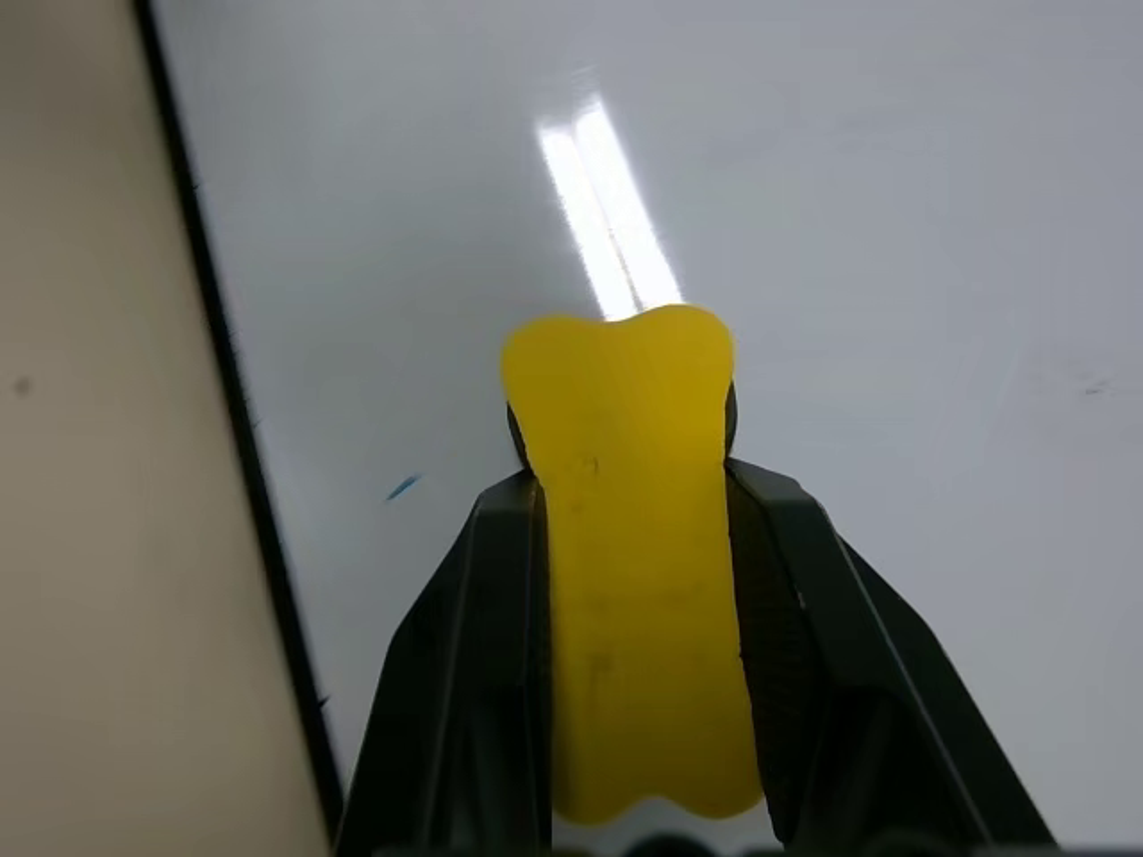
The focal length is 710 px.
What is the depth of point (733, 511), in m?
0.09
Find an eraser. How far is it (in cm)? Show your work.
Position in the image: (631, 534)
Edge pixels: (615, 321), (646, 798)
Span in pixels = sqrt((646 - 615)^2 + (798 - 321)^2) = 478 px
True span ≈ 6.0 cm
Depth = focal length * true span / span in pixels = 710 * 6.0 / 478 = 8.9 cm
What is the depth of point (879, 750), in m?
0.06
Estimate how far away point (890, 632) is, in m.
0.07
